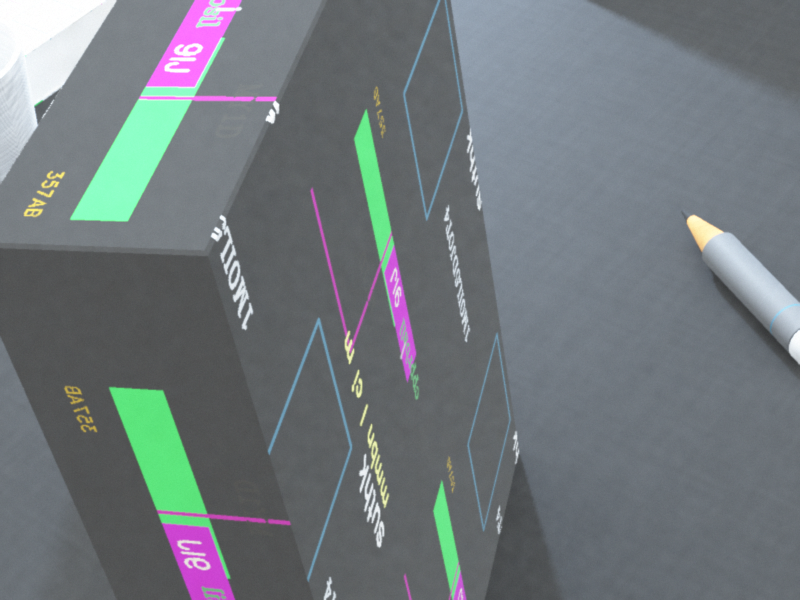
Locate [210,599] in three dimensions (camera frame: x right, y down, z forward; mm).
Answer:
(-48, 76, 405)

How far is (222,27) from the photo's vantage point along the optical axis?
382 millimetres

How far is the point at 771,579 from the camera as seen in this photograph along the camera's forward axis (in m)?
0.58

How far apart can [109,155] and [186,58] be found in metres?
0.04

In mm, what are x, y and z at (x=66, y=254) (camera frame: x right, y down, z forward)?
(-69, -9, 329)

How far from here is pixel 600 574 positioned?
0.59 meters

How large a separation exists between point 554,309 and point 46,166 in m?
0.38

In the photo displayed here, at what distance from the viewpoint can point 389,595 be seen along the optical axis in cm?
46.3

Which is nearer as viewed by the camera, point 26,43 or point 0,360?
point 0,360

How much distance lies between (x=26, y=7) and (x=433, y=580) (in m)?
0.52

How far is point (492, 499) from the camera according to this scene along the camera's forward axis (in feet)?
1.96

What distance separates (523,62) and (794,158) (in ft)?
0.53

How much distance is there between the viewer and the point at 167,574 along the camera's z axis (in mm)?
402

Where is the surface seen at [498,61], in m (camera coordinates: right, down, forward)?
(0.052, -0.126, 0.848)

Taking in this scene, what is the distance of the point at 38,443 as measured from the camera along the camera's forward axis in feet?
2.26

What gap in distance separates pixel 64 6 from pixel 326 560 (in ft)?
1.88

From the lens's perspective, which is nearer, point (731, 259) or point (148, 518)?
point (148, 518)

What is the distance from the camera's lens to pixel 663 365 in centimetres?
66.6

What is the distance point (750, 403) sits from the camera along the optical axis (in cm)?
64.3

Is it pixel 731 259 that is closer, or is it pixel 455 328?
pixel 455 328

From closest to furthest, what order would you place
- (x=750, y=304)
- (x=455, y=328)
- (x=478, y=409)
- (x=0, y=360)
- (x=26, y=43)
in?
(x=455, y=328) → (x=478, y=409) → (x=750, y=304) → (x=0, y=360) → (x=26, y=43)

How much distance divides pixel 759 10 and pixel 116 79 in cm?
54.9

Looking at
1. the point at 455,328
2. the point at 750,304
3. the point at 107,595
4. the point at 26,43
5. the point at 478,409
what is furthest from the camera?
the point at 26,43
